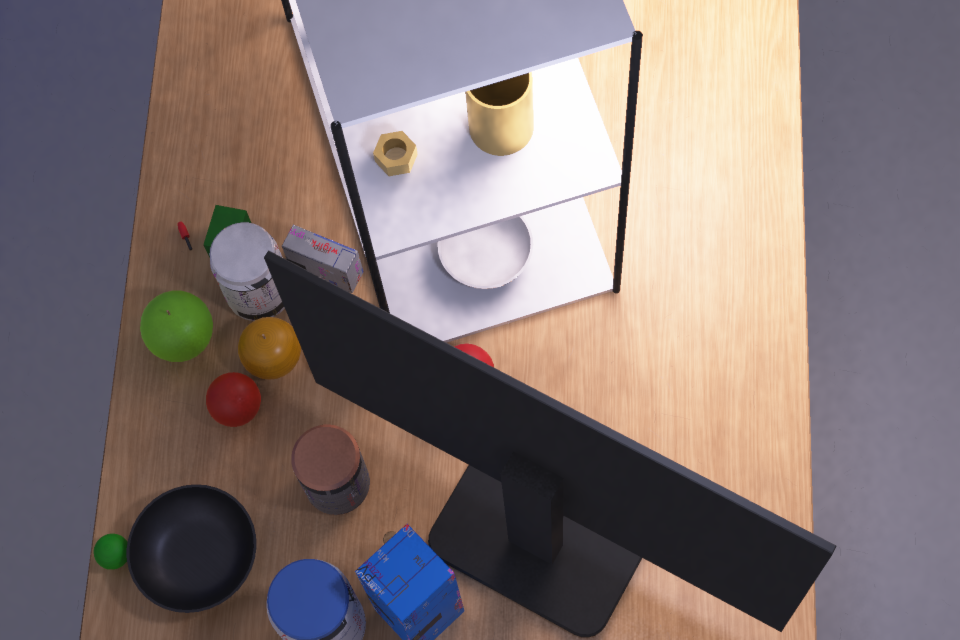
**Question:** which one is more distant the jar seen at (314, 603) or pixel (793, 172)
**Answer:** Pixel (793, 172).

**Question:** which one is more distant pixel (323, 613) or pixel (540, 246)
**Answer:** Pixel (540, 246).

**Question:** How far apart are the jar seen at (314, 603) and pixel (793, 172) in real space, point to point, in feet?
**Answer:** Approximately 2.6 ft.

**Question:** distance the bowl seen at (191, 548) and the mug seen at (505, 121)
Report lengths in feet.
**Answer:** Around 2.0 ft, point to point.

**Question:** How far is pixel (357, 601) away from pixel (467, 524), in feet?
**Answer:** About 0.5 ft apart.

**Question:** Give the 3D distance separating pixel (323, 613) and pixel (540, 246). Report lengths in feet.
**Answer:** It's about 1.7 ft.

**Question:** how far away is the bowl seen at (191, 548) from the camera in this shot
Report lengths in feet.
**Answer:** It's about 6.1 ft away.

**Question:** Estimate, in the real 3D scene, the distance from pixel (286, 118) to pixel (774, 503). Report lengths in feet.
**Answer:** Best guess: 2.5 ft.

